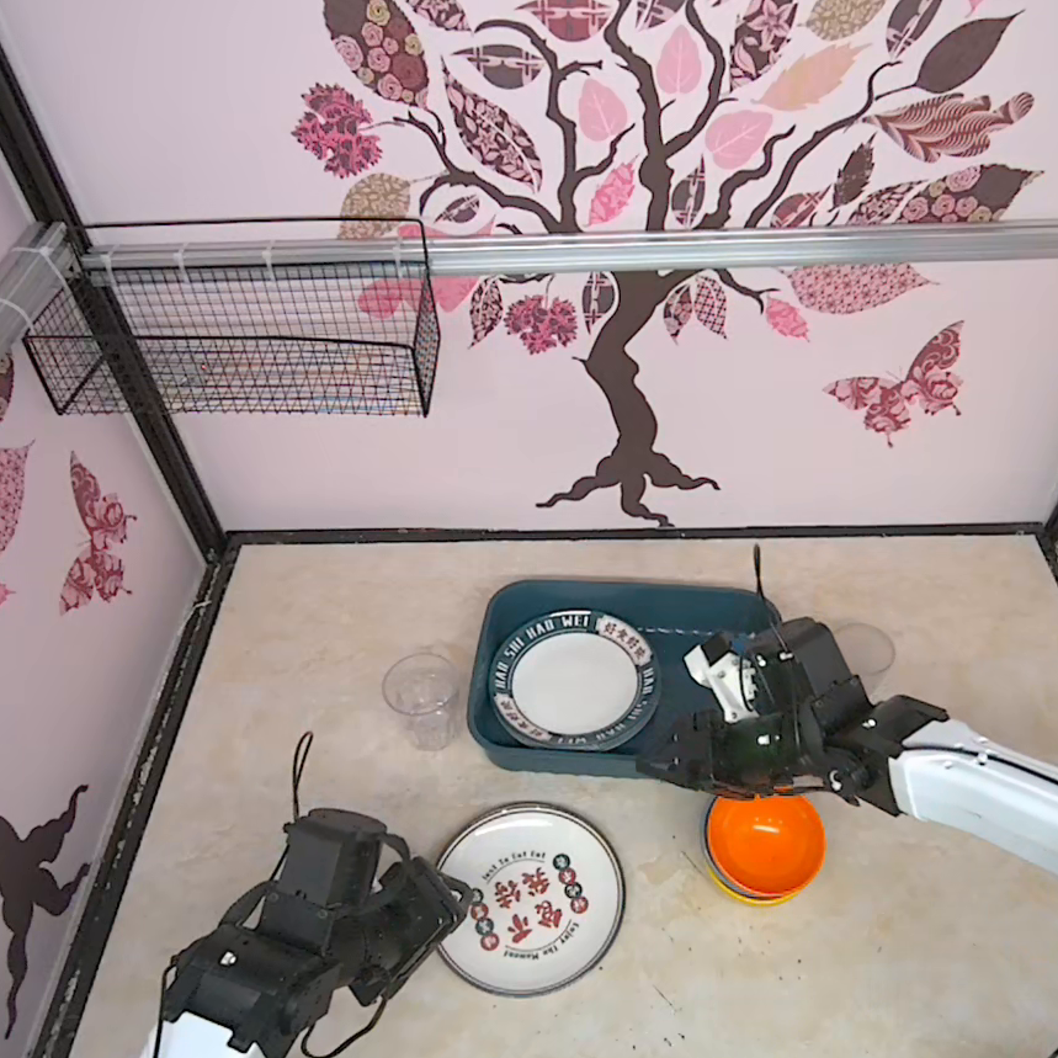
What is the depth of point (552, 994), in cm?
84.3
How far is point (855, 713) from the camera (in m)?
0.704
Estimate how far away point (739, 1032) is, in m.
0.832
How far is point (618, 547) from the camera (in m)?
1.243
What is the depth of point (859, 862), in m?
0.937
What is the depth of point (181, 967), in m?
0.566
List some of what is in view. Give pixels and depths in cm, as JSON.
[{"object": "yellow plastic bowl", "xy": [748, 899], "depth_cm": 84.9}, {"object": "clear cup", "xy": [423, 685], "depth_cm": 104.7}, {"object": "black wire basket", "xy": [102, 345], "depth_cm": 99.6}]
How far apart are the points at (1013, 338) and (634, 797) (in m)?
0.706
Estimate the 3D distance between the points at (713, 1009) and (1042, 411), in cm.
84.9
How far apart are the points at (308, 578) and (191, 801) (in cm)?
33.6
